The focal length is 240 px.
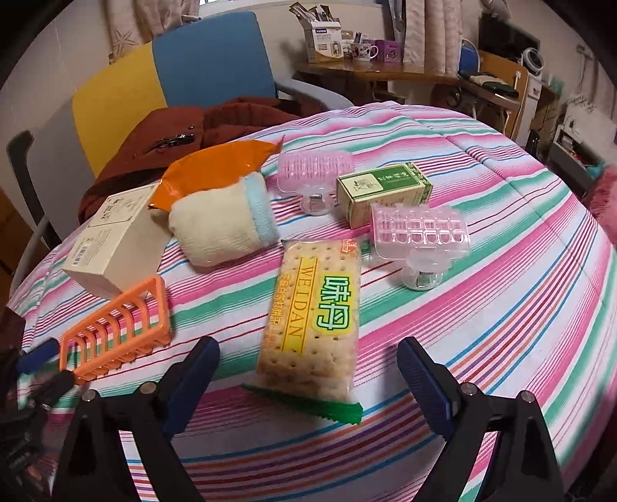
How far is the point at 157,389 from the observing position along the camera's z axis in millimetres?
65

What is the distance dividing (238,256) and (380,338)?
4.20 inches

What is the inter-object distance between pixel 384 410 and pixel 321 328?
55mm

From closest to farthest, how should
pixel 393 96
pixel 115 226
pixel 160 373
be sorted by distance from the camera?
pixel 160 373, pixel 115 226, pixel 393 96

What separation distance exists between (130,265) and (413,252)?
0.660ft

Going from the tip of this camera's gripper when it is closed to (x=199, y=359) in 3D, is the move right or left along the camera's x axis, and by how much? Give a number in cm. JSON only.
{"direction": "left", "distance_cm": 4.8}

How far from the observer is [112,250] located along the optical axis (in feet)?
0.432

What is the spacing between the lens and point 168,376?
0.244ft

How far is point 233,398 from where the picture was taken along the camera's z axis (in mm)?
115

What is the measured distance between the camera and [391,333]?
0.126 m

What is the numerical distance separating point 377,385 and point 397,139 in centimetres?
27.4

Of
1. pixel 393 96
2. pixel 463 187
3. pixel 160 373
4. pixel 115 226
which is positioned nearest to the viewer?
pixel 160 373

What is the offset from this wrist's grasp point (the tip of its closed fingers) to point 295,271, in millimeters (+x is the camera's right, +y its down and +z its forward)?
(-8, -36, 9)

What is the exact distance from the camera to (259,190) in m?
0.155

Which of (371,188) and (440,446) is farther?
(371,188)

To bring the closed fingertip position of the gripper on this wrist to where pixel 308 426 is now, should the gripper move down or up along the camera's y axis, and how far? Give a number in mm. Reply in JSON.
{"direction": "down", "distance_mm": 43}

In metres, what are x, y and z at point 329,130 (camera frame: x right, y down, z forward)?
(0.030, -0.190, 0.282)

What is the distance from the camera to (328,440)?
96 mm

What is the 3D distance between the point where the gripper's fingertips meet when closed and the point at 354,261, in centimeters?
5.0

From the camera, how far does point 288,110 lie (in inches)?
24.81

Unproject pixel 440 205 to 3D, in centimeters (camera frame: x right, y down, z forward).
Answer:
(11.8, -5.8, 18.1)

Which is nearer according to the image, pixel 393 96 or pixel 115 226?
pixel 115 226

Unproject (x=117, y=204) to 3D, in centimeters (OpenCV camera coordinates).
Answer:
(-18.7, -6.5, 17.2)

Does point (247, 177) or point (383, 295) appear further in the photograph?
point (247, 177)

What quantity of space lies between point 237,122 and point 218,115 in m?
0.039

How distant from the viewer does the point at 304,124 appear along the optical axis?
0.304 m

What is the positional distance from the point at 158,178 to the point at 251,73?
0.622m
